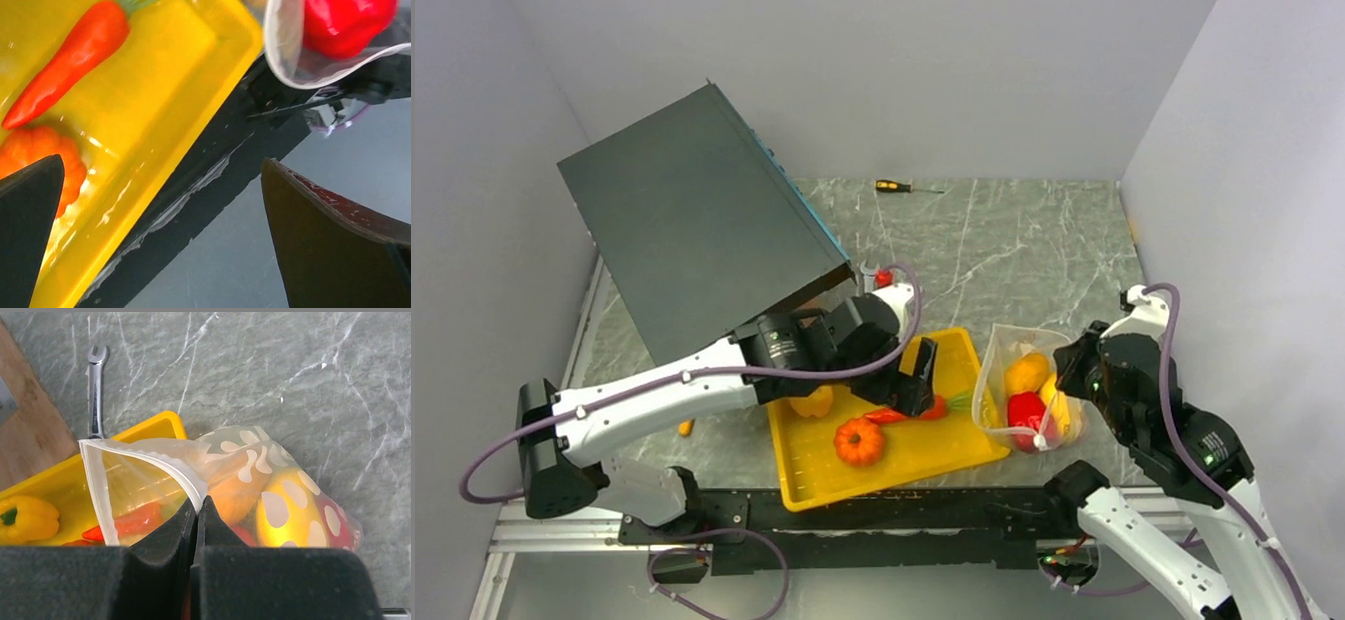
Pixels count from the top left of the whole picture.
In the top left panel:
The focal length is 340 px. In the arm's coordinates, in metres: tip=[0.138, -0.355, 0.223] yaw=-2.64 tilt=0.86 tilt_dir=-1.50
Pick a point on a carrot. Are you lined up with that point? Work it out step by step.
Carrot: at (70, 63)
Going straight down, the gripper lands at: (78, 117)
Gap right in the image ≈ -0.012 m
Gap up in the image ≈ 0.050 m
Image right, in the arm's axes = (cos(yaw), sin(yaw)) = (cos(-2.64), sin(-2.64)) = (-0.877, -0.481)
Image up, in the arm's axes = (-sin(yaw), cos(yaw)) = (0.481, -0.877)
Move = gap right × image right + gap up × image up = -0.012 × (-0.877, -0.481) + 0.050 × (0.481, -0.877) = (0.035, -0.038) m
Goal = tip + move = (0.138, -0.355) + (0.035, -0.038) = (0.173, -0.393) m
Length of the move = √(0.035² + (-0.038)²) = 0.052 m
Lined up (within 0.02 m)? 0.052 ≥ 0.02, so no
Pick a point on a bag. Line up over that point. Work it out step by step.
Bag: at (317, 51)
Going straight down, the gripper lands at: (78, 117)
Gap right in the image ≈ 0.156 m
Gap up in the image ≈ 0.059 m
Image right, in the arm's axes = (cos(yaw), sin(yaw)) = (cos(-2.64), sin(-2.64)) = (-0.877, -0.481)
Image up, in the arm's axes = (-sin(yaw), cos(yaw)) = (0.481, -0.877)
Move = gap right × image right + gap up × image up = 0.156 × (-0.877, -0.481) + 0.059 × (0.481, -0.877) = (-0.108, -0.127) m
Goal = tip + move = (0.138, -0.355) + (-0.108, -0.127) = (0.030, -0.482) m
Length of the move = √((-0.108)² + (-0.127)²) = 0.167 m
Already lined up (within 0.02 m)? 0.167 ≥ 0.02, so no
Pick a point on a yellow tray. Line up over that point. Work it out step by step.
Yellow tray: at (173, 66)
Going straight down, the gripper lands at: (78, 117)
Gap right in the image ≈ 0.100 m
Gap up in the image ≈ 0.050 m
Image right, in the arm's axes = (cos(yaw), sin(yaw)) = (cos(-2.64), sin(-2.64)) = (-0.877, -0.481)
Image up, in the arm's axes = (-sin(yaw), cos(yaw)) = (0.481, -0.877)
Move = gap right × image right + gap up × image up = 0.100 × (-0.877, -0.481) + 0.050 × (0.481, -0.877) = (-0.064, -0.092) m
Goal = tip + move = (0.138, -0.355) + (-0.064, -0.092) = (0.074, -0.447) m
Length of the move = √((-0.064)² + (-0.092)²) = 0.112 m
Already lined up (within 0.02 m)? 0.112 ≥ 0.02, so no
